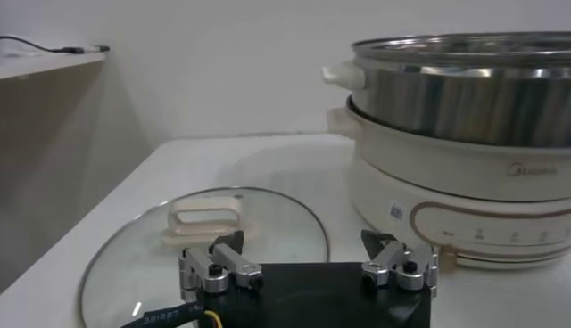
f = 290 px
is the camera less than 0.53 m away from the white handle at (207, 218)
Yes.

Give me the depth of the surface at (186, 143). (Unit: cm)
68.8 cm.

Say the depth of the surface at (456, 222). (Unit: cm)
28.9 cm.

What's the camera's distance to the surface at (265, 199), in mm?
453 mm.

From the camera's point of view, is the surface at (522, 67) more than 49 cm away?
No.

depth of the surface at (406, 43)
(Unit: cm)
43.6 cm.

